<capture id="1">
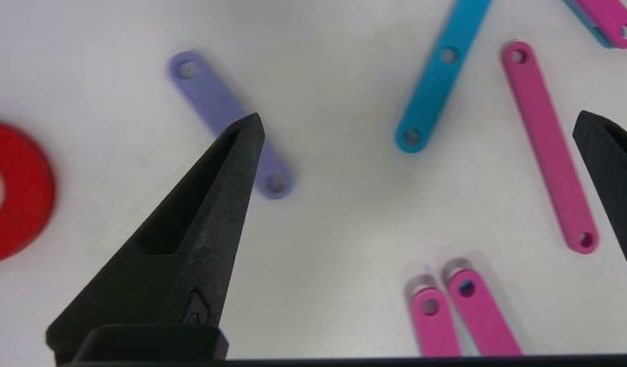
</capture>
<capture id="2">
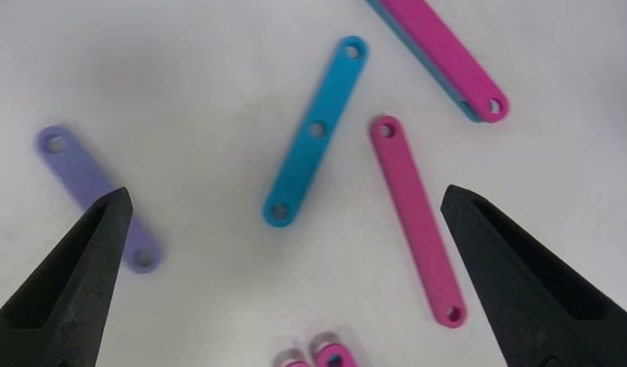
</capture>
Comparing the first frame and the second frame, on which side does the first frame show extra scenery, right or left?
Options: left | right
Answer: left
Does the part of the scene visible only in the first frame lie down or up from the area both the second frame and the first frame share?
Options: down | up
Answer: down
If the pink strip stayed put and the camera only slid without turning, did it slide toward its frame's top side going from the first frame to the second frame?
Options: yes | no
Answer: yes
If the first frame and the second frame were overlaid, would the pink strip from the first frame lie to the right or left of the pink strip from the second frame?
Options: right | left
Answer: right
